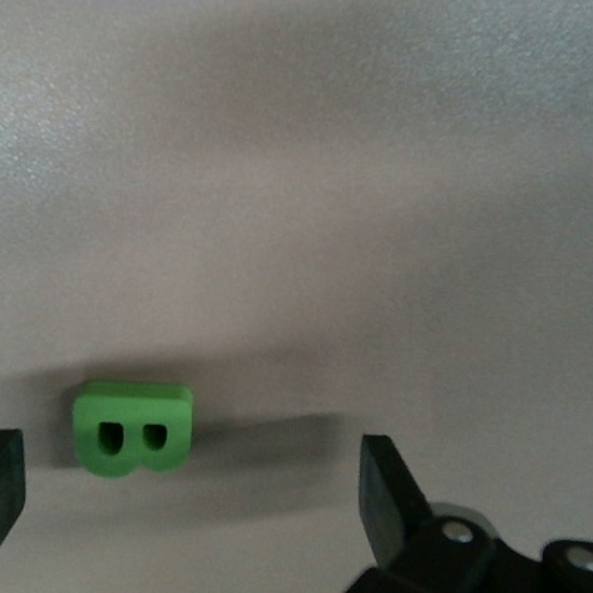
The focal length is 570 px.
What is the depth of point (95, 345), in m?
0.152
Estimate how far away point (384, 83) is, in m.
0.136
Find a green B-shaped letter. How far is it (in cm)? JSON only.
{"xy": [132, 425], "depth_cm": 14.7}
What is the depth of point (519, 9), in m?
0.131
